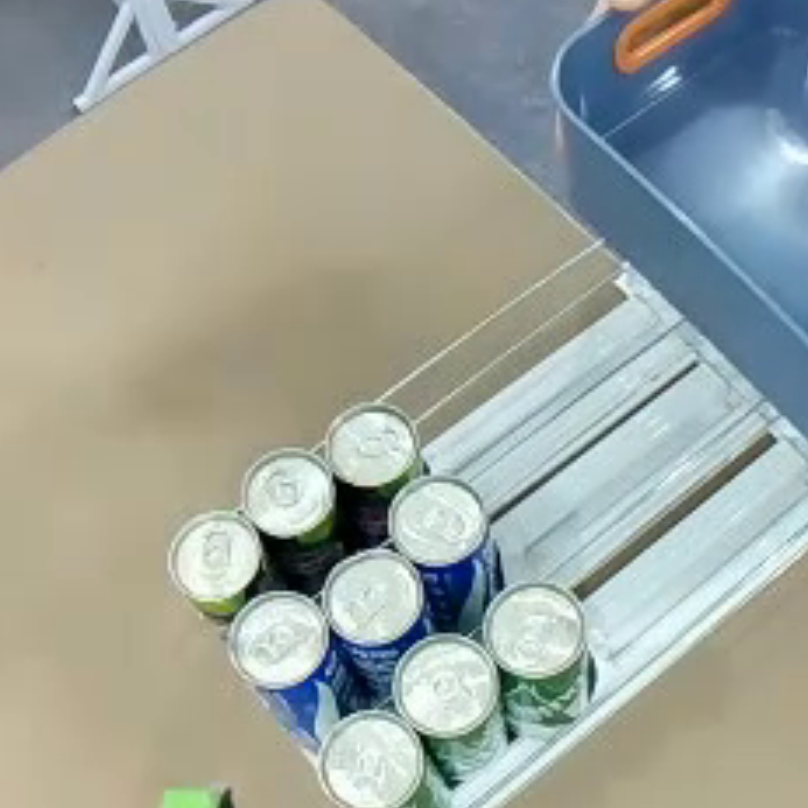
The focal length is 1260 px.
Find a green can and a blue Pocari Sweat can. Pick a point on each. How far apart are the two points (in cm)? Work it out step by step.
Green can: at (536, 620), depth: about 62.3 cm
Blue Pocari Sweat can: at (281, 634), depth: about 62.1 cm
Difference in the image plane: about 12.9 cm
Depth difference = 62.3 - 62.1 = 0.2 cm
Total distance = sqrt(difference in the image plane^2 + depth difference^2) = sqrt(12.9^2 + 0.2^2) = 12.9 cm
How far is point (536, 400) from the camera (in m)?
0.83
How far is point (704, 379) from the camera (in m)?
0.83
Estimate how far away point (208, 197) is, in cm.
91.8
